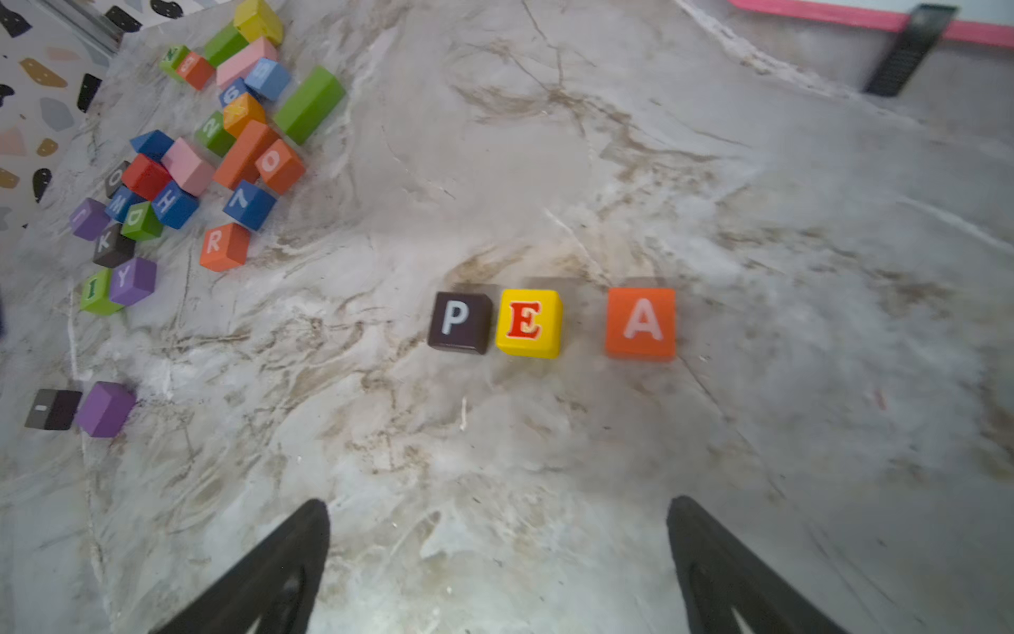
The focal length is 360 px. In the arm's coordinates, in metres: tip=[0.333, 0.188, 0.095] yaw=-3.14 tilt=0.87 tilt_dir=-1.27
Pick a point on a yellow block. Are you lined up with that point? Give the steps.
Yellow block: at (529, 324)
Where the gripper would land, going straight down: (557, 493)
Gap right in the image ≈ -0.006 m
Gap up in the image ≈ 0.071 m
Image right, in the arm's axes = (cos(yaw), sin(yaw)) = (cos(-3.14), sin(-3.14)) = (-1.000, -0.002)
Image up, in the arm's axes = (-sin(yaw), cos(yaw)) = (0.002, -1.000)
Move = gap right × image right + gap up × image up = -0.006 × (-1.000, -0.002) + 0.071 × (0.002, -1.000) = (0.006, -0.071) m
Goal = tip + move = (0.333, 0.188) + (0.006, -0.071) = (0.339, 0.117) m
Distance to move = √(0.006² + (-0.071)²) = 0.071 m
Lined up (within 0.02 m)? 0.071 ≥ 0.02, so no
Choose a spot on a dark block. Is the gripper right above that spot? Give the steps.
Dark block: at (462, 311)
Where the gripper would land, going straight down: (557, 493)
Gap right in the image ≈ -0.044 m
Gap up in the image ≈ 0.083 m
Image right, in the arm's axes = (cos(yaw), sin(yaw)) = (cos(-3.14), sin(-3.14)) = (-1.000, -0.002)
Image up, in the arm's axes = (-sin(yaw), cos(yaw)) = (0.002, -1.000)
Move = gap right × image right + gap up × image up = -0.044 × (-1.000, -0.002) + 0.083 × (0.002, -1.000) = (0.044, -0.083) m
Goal = tip + move = (0.333, 0.188) + (0.044, -0.083) = (0.377, 0.105) m
Distance to move = √(0.044² + (-0.083)²) = 0.094 m
Lined up (within 0.02 m)? 0.094 ≥ 0.02, so no
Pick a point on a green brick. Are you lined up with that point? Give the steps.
Green brick: at (318, 95)
Where the gripper would land, going straight down: (557, 493)
Gap right in the image ≈ -0.179 m
Gap up in the image ≈ 0.270 m
Image right, in the arm's axes = (cos(yaw), sin(yaw)) = (cos(-3.14), sin(-3.14)) = (-1.000, -0.002)
Image up, in the arm's axes = (-sin(yaw), cos(yaw)) = (0.002, -1.000)
Move = gap right × image right + gap up × image up = -0.179 × (-1.000, -0.002) + 0.270 × (0.002, -1.000) = (0.180, -0.270) m
Goal = tip + move = (0.333, 0.188) + (0.180, -0.270) = (0.513, -0.082) m
Distance to move = √(0.180² + (-0.270)²) = 0.324 m
Lined up (within 0.02 m)? 0.324 ≥ 0.02, so no
